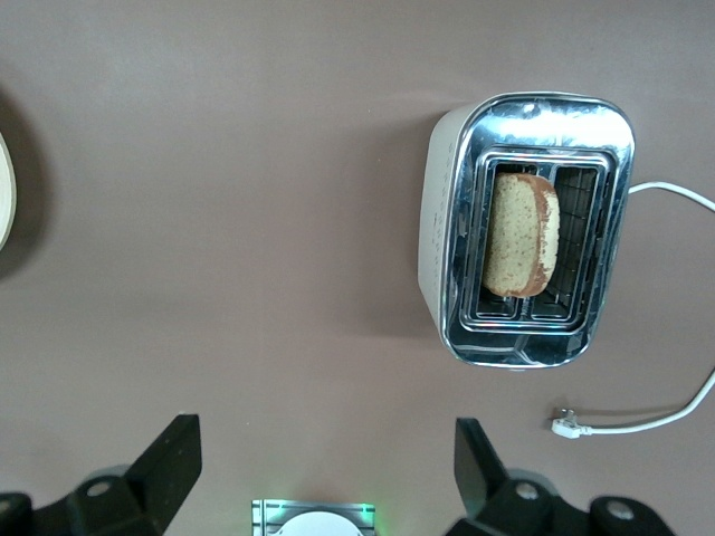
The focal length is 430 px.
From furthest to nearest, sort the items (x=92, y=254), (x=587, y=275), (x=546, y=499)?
(x=92, y=254) → (x=587, y=275) → (x=546, y=499)

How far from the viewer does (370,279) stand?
57.5 centimetres

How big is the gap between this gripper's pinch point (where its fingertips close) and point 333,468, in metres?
0.558

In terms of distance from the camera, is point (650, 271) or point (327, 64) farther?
point (650, 271)

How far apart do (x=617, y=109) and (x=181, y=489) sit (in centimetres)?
39.5

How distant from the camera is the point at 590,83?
50.8 centimetres

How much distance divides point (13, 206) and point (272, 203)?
0.307 metres

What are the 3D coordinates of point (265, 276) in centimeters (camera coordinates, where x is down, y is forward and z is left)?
(0.9, 57.1, 12.6)

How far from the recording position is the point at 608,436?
0.651 metres

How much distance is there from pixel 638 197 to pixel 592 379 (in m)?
0.263

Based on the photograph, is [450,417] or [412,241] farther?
[450,417]

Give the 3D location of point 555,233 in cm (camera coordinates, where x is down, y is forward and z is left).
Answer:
(-2.8, 33.1, -15.0)

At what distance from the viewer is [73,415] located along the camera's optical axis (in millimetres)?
630

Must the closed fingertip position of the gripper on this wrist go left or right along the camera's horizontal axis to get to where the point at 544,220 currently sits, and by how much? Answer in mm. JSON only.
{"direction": "right", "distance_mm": 151}

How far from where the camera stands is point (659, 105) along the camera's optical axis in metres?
0.516

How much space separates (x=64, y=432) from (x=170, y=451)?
2.194 ft

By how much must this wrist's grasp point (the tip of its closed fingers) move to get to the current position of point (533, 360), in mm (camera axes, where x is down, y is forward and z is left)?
(27, 249, -176)

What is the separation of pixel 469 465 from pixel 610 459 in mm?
685

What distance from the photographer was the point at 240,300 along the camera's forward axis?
1.906 ft

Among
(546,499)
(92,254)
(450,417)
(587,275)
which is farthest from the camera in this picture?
(450,417)

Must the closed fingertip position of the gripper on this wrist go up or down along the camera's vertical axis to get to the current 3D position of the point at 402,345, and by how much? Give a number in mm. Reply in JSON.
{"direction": "down", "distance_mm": 46}

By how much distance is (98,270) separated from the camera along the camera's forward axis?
566 millimetres

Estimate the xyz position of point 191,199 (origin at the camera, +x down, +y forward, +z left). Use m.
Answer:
(-0.089, 0.541, 0.212)

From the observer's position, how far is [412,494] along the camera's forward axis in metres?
0.681

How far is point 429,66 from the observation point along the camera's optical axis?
501 mm

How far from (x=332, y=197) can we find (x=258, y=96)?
0.146m

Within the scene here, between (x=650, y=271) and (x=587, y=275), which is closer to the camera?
(x=587, y=275)
